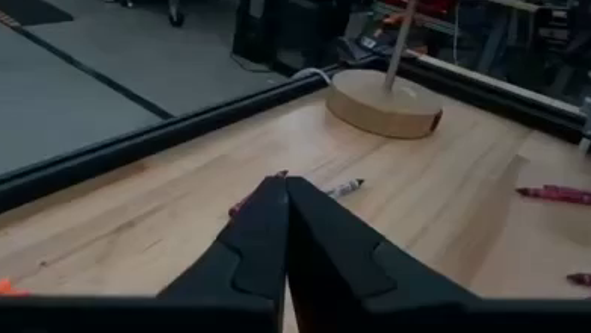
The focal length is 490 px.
Along the gripper's forward direction, how far do the fingertips have left to the maroon crayon at (588, 279)? approx. 22.1 cm
What translation, sideways and vertical only, points the jaws at the maroon crayon at (588, 279)? 26.2 cm to the right, 19.7 cm down
